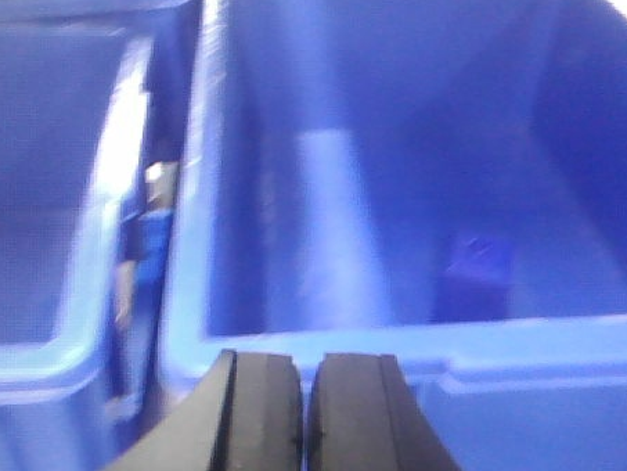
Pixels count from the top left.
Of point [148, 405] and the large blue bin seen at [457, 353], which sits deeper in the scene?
point [148, 405]
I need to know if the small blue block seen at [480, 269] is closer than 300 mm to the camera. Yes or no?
no
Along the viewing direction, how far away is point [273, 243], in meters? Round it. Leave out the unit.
0.58
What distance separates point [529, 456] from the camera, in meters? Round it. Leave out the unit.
0.34
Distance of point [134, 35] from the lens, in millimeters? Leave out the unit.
522
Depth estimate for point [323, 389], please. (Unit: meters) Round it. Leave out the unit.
0.11
